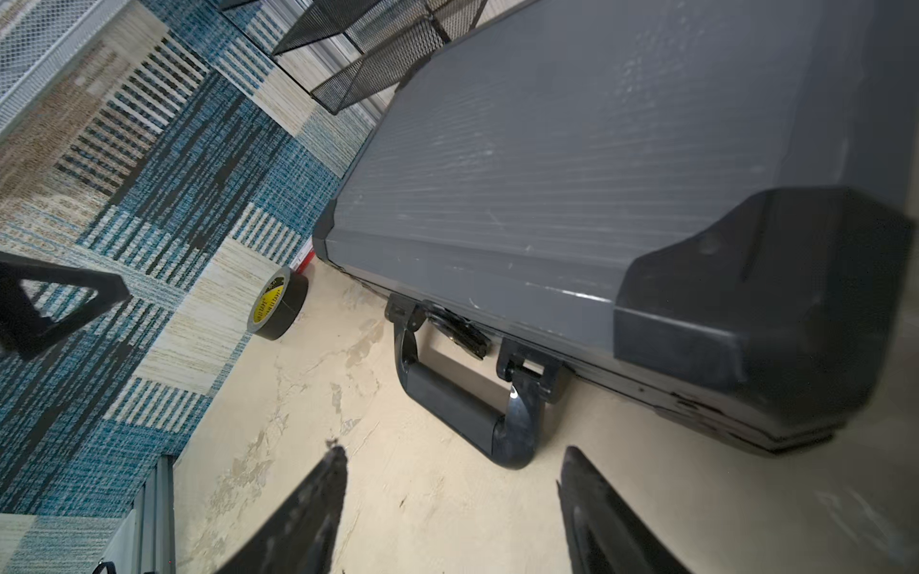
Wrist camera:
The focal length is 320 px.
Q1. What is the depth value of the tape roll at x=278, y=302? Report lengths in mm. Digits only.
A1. 463

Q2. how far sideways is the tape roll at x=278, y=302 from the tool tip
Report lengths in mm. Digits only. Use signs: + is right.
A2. -255

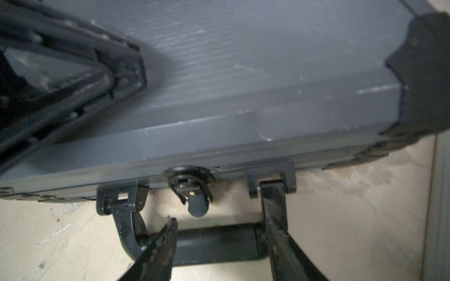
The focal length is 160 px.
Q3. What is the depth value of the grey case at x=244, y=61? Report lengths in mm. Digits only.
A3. 82

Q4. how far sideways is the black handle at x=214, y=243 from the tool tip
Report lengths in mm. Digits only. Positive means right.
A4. -8

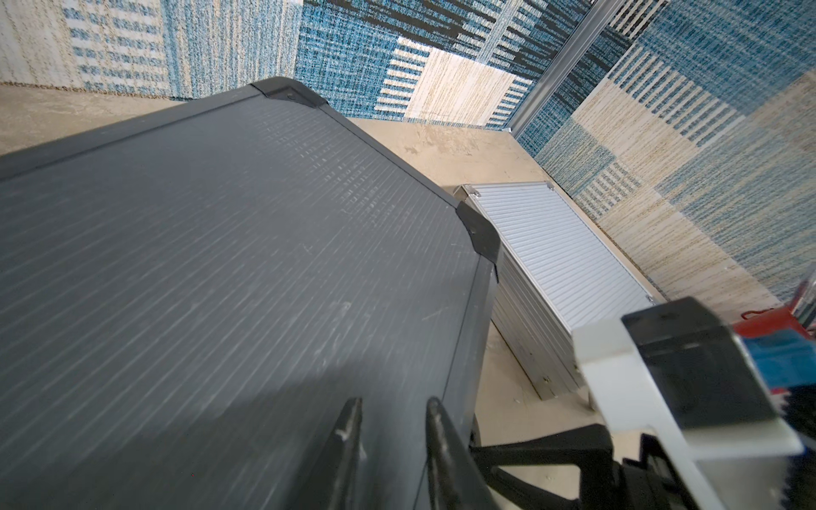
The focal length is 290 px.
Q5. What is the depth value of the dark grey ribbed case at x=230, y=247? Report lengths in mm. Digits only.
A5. 130

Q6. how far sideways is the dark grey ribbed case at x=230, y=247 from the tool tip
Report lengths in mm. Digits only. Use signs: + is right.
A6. -75

